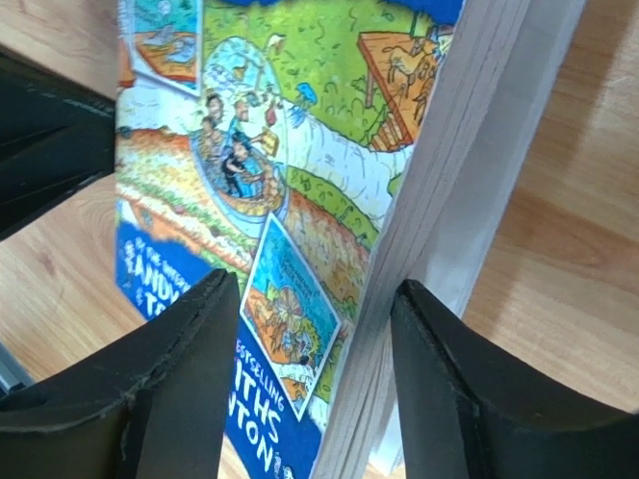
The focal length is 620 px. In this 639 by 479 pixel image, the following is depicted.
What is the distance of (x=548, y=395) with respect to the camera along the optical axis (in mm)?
79

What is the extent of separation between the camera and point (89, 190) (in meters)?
0.290

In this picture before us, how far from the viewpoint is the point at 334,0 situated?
0.128 meters

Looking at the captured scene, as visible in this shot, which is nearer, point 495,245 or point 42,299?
point 495,245

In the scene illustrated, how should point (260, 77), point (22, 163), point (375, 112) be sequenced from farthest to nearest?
point (22, 163) > point (260, 77) > point (375, 112)

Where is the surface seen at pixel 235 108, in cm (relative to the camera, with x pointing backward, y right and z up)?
(-15.9, -2.2, 3.4)

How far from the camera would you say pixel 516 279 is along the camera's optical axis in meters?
0.157

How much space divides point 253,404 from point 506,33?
0.118 metres

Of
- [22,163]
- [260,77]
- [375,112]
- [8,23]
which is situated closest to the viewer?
[375,112]

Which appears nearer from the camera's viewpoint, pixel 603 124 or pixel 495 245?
pixel 603 124

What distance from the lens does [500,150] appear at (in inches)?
5.84

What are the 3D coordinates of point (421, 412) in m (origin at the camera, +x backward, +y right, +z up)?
(-0.107, 0.017, -0.029)

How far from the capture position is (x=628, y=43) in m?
0.123

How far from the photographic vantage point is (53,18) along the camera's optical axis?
0.264 m

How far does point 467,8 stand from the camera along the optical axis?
0.360ft

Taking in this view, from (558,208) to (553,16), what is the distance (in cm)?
4.3

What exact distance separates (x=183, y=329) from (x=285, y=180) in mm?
54

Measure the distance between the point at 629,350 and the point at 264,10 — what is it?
116mm

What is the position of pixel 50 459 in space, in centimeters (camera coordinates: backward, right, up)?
(-5.3, -2.3, -1.9)

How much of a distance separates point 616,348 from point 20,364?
40.7 centimetres

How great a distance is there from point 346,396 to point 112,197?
0.169 meters

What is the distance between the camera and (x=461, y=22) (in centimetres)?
11.1

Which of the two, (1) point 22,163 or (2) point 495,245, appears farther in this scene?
(1) point 22,163
